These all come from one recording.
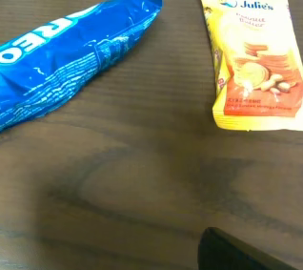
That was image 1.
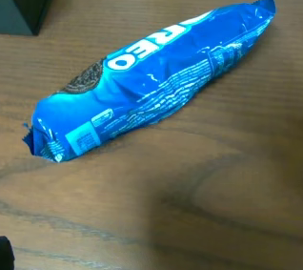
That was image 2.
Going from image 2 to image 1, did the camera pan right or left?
Right.
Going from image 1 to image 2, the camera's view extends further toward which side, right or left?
Left.
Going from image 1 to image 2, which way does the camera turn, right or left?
Left.
